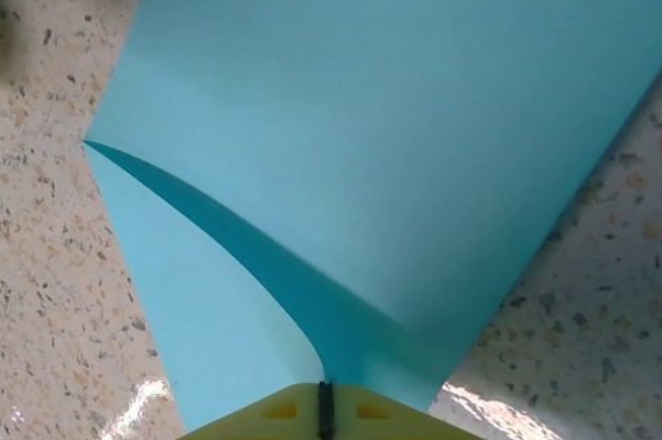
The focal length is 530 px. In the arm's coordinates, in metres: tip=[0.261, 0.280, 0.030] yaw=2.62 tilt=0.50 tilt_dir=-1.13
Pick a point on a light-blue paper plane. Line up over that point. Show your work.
Light-blue paper plane: at (371, 82)
Where the gripper would land: (366, 367)
Error right in the picture ≈ 0.000 m
Error up in the picture ≈ 0.058 m
Picture right, in the arm's axes = (cos(yaw), sin(yaw)) = (cos(2.62), sin(2.62)) = (-0.867, 0.498)
Picture up, in the arm's axes = (-sin(yaw), cos(yaw)) = (-0.498, -0.867)
Move = error right × picture right + error up × picture up = 0.000 × (-0.867, 0.498) + 0.058 × (-0.498, -0.867) = (-0.029, -0.050) m
Goal = tip + move = (0.261, 0.280) + (-0.029, -0.050) = (0.232, 0.230) m
Length of the move = √((-0.029)² + (-0.050)²) = 0.058 m
Lined up before the move (within 0.02 m)? 0.058 ≥ 0.02, so no
